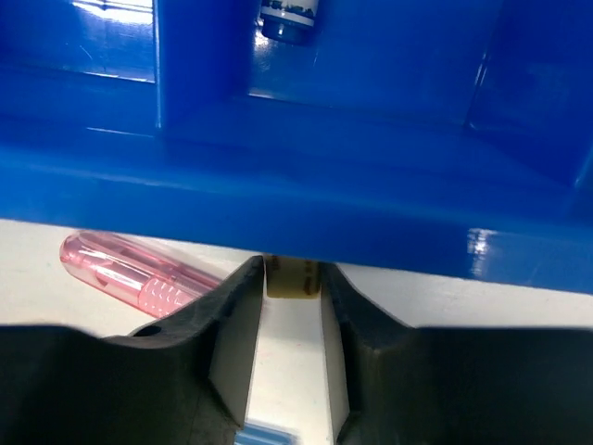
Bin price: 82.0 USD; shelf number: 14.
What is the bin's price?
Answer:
82.0 USD
What's the straight distance from the tan block near column 292, row 281 over to the pink capsule near column 130, row 273? Tell me briefly.
Answer:
I'd say 6.9 cm.
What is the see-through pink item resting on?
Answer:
The white surface
In this picture, how far from the camera is the tan block near column 292, row 281? Tell me briefly.
Answer:
I'd estimate 13.6 cm.
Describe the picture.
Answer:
A dark two-fingered gripper holds a small brownish item by the edge of a blue plastic bin, with a see-through pink object lying on a white surface nearby.
From where this photo was taken, how far away is the pink capsule near column 130, row 273? Tell me briefly.
Answer:
Depth: 15.0 cm.
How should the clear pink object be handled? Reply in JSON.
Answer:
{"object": "clear pink object", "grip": "gently, around the middle of its body", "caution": "avoid squeezing hard, as it may crack or roll"}
